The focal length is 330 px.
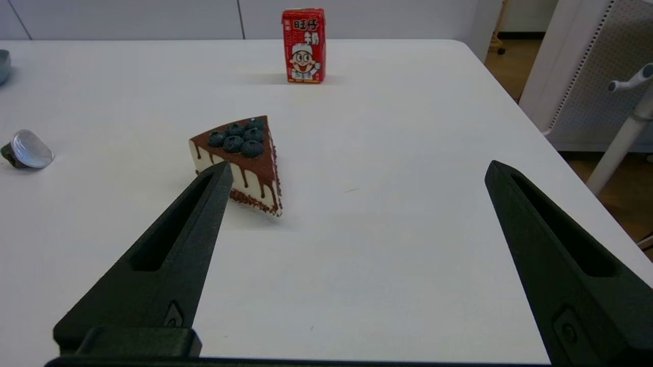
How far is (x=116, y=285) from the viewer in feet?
0.23

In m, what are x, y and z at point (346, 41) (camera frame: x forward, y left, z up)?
(0.636, -0.037, 0.280)

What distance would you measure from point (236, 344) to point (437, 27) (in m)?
0.62

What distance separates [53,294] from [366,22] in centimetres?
59.3

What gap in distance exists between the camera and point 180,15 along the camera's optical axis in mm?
604

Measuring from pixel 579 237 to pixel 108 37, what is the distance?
79.3cm

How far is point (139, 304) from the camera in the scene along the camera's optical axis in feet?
0.22

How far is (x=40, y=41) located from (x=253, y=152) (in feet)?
2.39

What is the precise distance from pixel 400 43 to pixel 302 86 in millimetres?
273

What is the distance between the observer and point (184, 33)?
0.62m

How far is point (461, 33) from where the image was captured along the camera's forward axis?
0.61 m

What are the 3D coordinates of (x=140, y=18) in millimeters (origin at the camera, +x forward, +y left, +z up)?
(611, 349, 313)

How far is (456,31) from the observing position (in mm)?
605

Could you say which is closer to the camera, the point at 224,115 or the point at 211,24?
the point at 224,115

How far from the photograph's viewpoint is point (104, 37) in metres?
0.63

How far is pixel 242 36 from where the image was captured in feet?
2.03

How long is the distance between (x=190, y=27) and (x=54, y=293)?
56.0 centimetres

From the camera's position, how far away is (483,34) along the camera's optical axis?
609mm

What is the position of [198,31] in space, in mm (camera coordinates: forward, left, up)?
(619, 243, 291)
